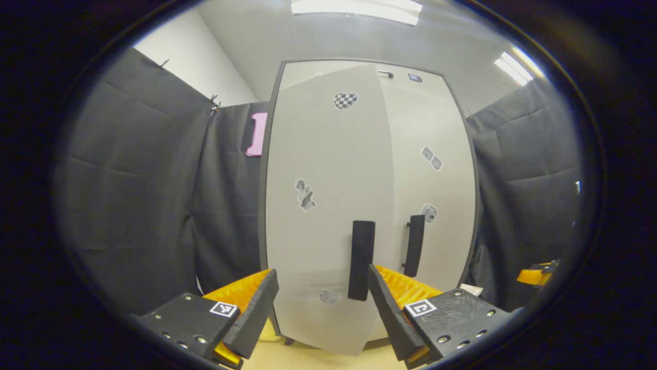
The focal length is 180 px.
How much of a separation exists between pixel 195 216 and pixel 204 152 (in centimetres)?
47.9

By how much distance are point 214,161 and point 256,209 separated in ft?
1.507

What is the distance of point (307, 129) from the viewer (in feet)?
1.108

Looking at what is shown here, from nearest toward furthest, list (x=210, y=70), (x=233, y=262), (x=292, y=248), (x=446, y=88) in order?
(x=292, y=248) < (x=446, y=88) < (x=233, y=262) < (x=210, y=70)

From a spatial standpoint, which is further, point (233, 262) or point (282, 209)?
point (233, 262)

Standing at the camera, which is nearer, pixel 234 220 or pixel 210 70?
pixel 234 220

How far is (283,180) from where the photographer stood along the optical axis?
34.8cm

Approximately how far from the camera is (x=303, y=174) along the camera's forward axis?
0.330 meters

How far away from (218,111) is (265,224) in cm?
121.2

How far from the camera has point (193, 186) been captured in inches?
33.41

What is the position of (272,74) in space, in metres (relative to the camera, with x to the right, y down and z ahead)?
(-0.823, -1.888, 1.999)

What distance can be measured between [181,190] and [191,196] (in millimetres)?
92

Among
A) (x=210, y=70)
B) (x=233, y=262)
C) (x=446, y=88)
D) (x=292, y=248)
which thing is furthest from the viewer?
(x=210, y=70)

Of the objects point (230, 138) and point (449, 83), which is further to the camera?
point (230, 138)

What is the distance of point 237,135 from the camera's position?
0.989 metres

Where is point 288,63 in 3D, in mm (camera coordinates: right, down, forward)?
(-128, -451, 425)

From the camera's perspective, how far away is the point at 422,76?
1.342ft

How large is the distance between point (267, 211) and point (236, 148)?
83.1cm

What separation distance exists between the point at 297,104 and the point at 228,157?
31.94 inches

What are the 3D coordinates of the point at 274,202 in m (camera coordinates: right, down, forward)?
(-0.113, 0.043, 0.352)

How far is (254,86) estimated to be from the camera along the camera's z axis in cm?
223.7

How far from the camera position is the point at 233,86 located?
176.4 cm

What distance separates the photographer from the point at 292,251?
321 mm
